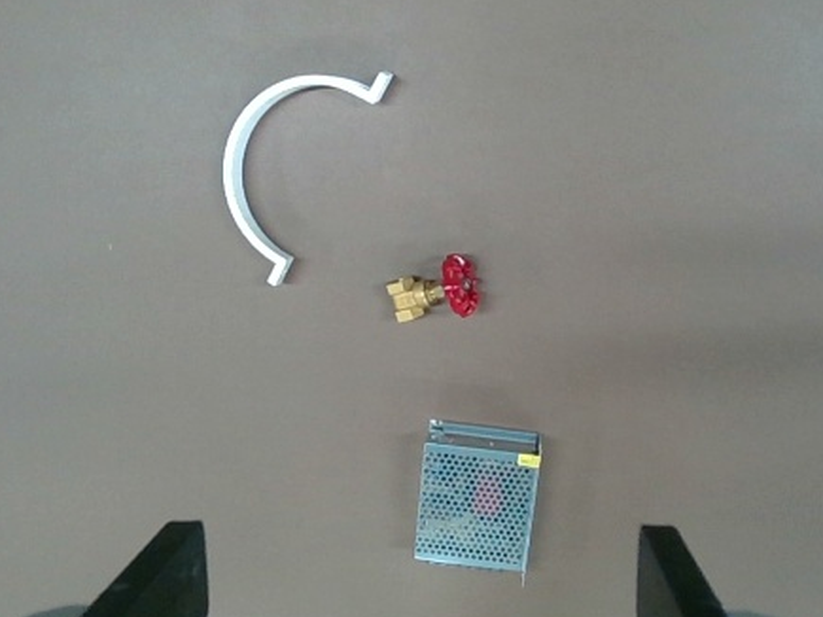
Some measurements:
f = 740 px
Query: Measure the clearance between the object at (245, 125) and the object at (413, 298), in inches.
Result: 3.1 inches
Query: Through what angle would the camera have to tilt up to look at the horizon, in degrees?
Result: 76 deg
